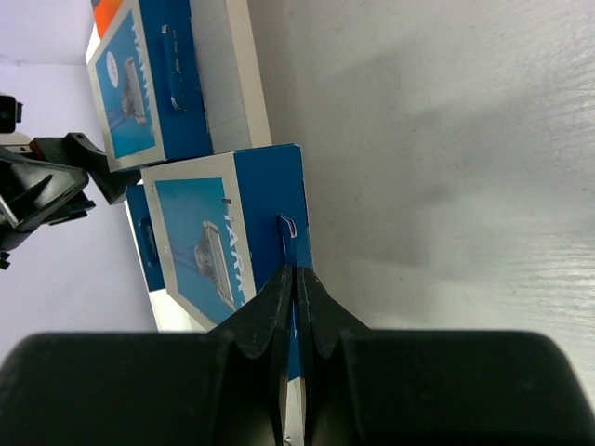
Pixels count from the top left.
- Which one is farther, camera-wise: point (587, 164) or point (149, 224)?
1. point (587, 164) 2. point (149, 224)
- 2.
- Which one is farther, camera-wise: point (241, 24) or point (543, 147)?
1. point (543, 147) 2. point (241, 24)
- 2.
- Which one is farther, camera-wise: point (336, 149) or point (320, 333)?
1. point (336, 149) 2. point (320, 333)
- 1.
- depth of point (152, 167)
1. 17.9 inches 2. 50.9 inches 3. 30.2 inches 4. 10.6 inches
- 4.
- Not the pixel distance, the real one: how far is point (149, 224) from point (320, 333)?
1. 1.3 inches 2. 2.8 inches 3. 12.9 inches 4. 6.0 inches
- 3.
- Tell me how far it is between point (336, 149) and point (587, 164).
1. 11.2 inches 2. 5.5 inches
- 2.
